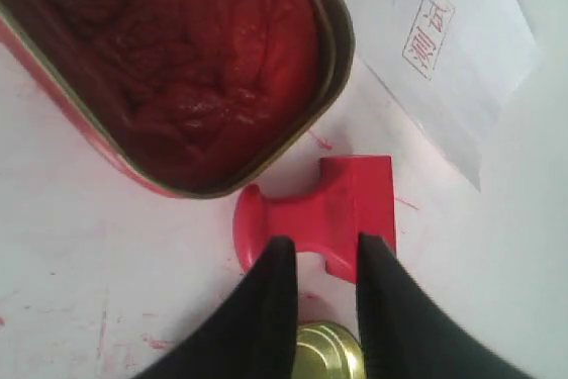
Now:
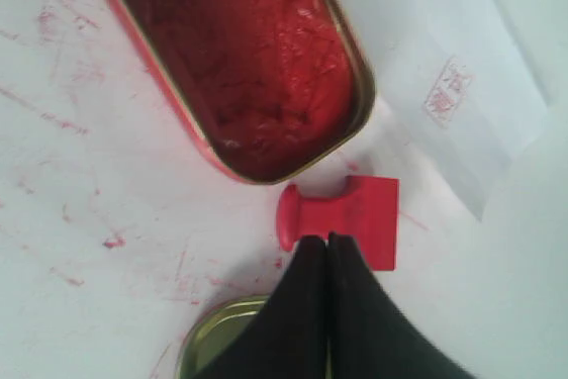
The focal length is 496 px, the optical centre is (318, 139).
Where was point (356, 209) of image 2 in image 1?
[343, 205]
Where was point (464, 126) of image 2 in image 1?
[449, 73]
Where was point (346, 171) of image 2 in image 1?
[318, 152]
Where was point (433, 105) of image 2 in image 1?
[413, 51]
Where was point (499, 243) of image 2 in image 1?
[496, 207]
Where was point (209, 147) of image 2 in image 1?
[118, 153]
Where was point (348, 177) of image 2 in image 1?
[322, 160]
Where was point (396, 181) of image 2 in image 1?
[388, 158]
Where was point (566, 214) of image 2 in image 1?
[556, 161]
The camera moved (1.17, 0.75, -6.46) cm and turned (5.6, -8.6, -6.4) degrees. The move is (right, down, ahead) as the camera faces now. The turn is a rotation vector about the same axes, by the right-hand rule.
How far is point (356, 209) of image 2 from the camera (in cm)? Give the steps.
Same point in image 1: (343, 205)
Lens distortion: small
With the camera's turn undone = (343, 205) rotated by (-5.6, 8.6, 6.4) degrees = (409, 264)
Disparity in y = 264 - 209 = 55 px
Pixels from centre = 264 - 139 = 125 px
Depth = (focal length × move down - pixels from centre × move ahead) / disparity = (496 × 0.75 - 125 × (-6.46)) / 55 = (372 - (-807.5)) / 55 = 1179.5 / 55 = 21.4 cm
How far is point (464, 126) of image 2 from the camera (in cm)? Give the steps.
Same point in image 1: (449, 73)
Lens distortion: small
With the camera's turn undone = (449, 73) rotated by (-5.6, 8.6, 6.4) degrees = (535, 140)
Disparity in x = 535 - 464 = 71 px
Pixels from centre = 535 - 318 = 217 px
Depth = (focal length × move right - pixels from centre × move ahead) / disparity = (496 × 1.17 - 217 × (-6.46)) / 71 = (580.32 - (-1401.82)) / 71 = 1982.14 / 71 = 27.9 cm
